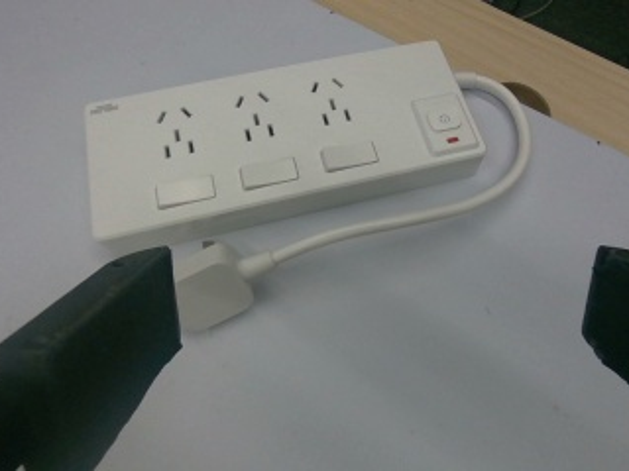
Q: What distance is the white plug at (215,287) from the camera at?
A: About 0.199 m from the camera.
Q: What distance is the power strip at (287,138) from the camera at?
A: About 0.235 m from the camera.
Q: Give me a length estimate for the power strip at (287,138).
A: Roughly 0.210 m at its longest.
